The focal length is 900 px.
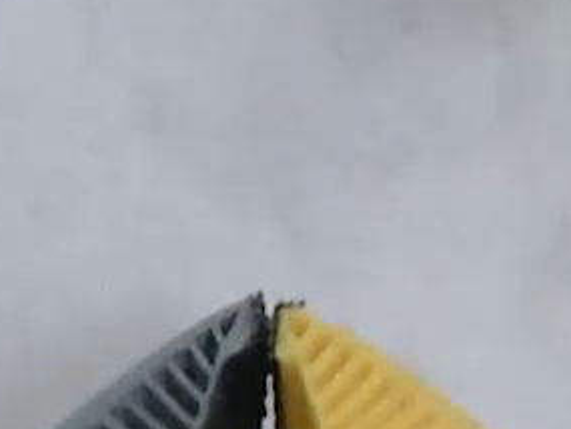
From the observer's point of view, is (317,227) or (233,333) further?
(317,227)

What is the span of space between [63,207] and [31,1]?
5.3 cm

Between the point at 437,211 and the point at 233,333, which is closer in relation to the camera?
the point at 233,333

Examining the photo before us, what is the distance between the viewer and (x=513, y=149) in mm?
175

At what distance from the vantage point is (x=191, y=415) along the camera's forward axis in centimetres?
11.1

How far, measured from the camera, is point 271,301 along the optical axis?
17.7cm

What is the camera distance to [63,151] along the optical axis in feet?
0.647

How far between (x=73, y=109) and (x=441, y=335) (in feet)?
0.307

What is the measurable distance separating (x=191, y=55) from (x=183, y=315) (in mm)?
57

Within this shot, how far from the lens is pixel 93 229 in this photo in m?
0.191

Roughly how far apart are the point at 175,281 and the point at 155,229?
1.2 cm

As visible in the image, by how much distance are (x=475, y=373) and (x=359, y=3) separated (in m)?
0.080

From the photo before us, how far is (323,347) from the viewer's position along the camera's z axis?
124mm

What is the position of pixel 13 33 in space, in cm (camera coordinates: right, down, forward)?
(-6.3, -4.2, 21.0)

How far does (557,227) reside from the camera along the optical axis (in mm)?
170

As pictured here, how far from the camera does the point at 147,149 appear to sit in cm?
19.3

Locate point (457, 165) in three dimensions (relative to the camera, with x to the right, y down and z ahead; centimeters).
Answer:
(3.4, -1.0, 17.8)

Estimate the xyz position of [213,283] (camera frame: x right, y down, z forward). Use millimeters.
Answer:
(-14, 14, 181)

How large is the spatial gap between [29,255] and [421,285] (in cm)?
8.2

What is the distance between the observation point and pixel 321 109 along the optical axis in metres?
0.188
